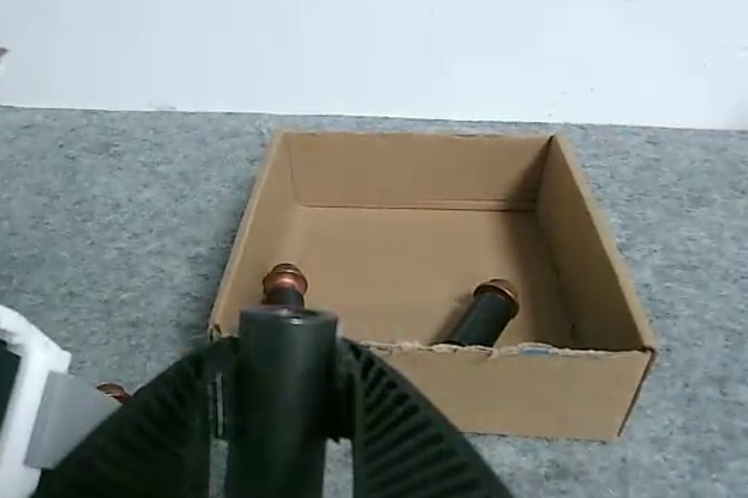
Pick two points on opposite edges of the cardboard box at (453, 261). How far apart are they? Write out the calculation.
Physical size ≈ 17.5 cm
Endpoints: (254, 187), (653, 336)
Apparent size = √((653 - 254)² + (336 - 187)²) = 426 px
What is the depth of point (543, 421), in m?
0.238
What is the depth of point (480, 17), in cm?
42.2
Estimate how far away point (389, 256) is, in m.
0.337
